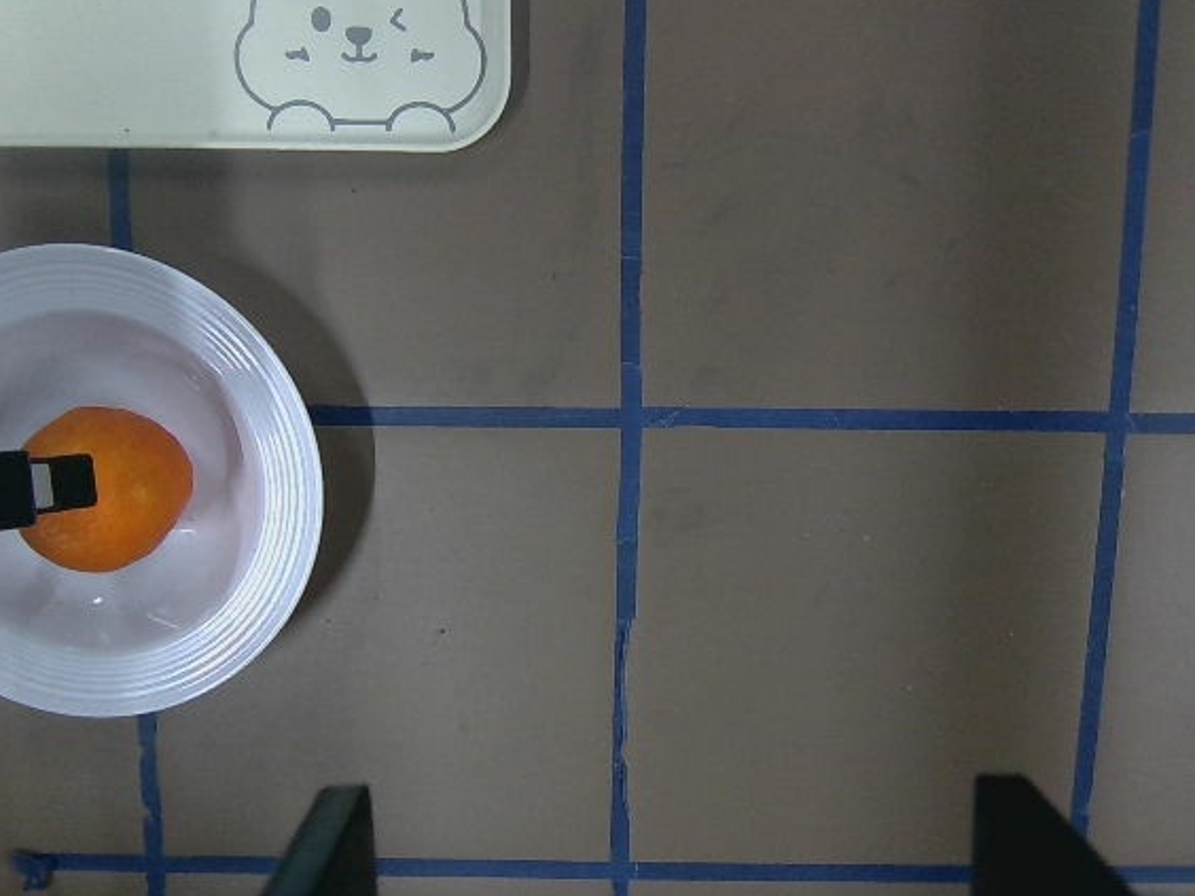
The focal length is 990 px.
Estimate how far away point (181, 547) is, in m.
0.485
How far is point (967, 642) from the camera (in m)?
0.496
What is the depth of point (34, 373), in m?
0.465
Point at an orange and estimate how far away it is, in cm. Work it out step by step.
Position in the image: (145, 473)
Opposite edges: (105, 571), (109, 408)
Apparent span = sqrt((109 - 105)^2 + (571 - 408)^2) = 163 px
True span: about 7.3 cm
Depth = focal length * true span / apparent span = 990 * 7.3 / 163 = 44.3 cm
